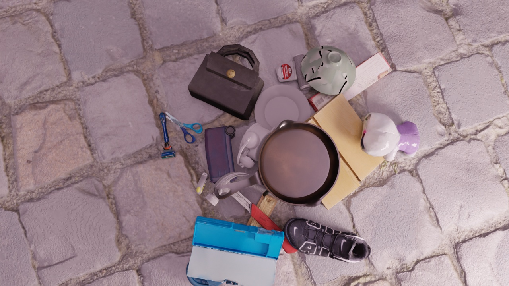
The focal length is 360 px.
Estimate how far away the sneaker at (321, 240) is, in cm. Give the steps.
Edge pixels: (283, 228), (369, 254)
Physical size across the view ~ 25.0 cm
Apparent size = sqrt((369 - 283)**2 + (254 - 228)**2) = 90 px
Depth = focal length * physical size / apparent size = 360 * 25.0 / 90 = 100.0 cm
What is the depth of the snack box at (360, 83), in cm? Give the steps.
Edge pixels: (313, 109), (386, 60)
Physical size across the view ~ 27.5 cm
Apparent size = sqrt((386 - 313)**2 + (109 - 60)**2) = 88 px
Depth = focal length * physical size / apparent size = 360 * 27.5 / 88 = 112.5 cm
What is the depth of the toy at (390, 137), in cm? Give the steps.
Edge pixels: (360, 138), (419, 138)
Physical size across the view ~ 17.4 cm
Apparent size = 419 - 360 = 59 px
Depth = focal length * physical size / apparent size = 360 * 17.4 / 59 = 106.2 cm
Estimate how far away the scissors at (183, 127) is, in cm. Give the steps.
Edge pixels: (165, 117), (202, 130)
Physical size across the view ~ 11.9 cm
Apparent size = sqrt((202 - 165)**2 + (130 - 117)**2) = 39 px
Depth = focal length * physical size / apparent size = 360 * 11.9 / 39 = 109.8 cm
